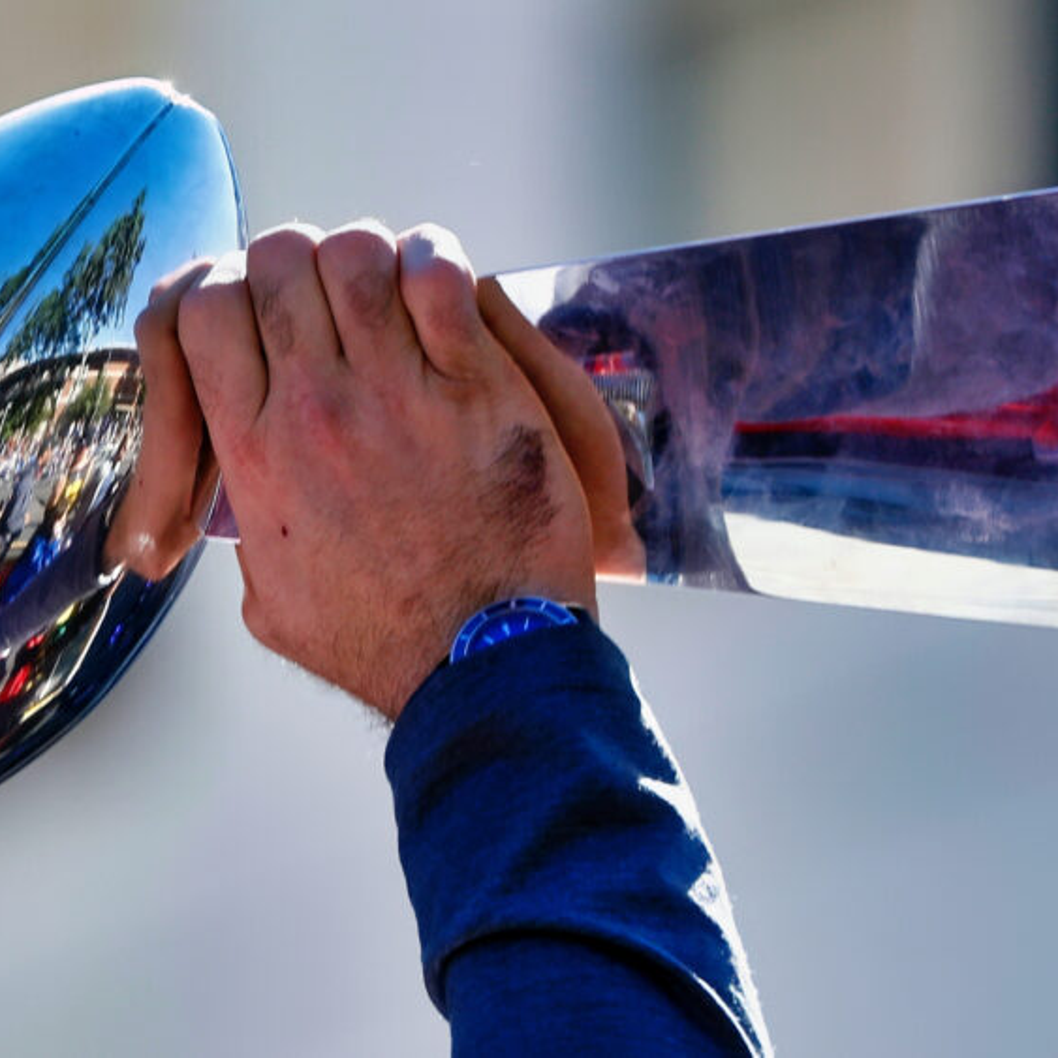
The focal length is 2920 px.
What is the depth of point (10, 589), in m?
1.005
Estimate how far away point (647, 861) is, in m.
0.851
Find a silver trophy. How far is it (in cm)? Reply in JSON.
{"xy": [698, 357], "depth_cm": 95.6}
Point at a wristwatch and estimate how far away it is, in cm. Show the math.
Pixel: (512, 624)
Opposite edges: (450, 645), (589, 611)
Size in pixels = sqrt((589 - 450)^2 + (645 - 611)^2) = 143 px
True size ≈ 4.4 cm
Distance = focal length * true size / size in pixels = 2920 * 4.4 / 143 = 89.8 cm
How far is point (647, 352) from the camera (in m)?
0.963
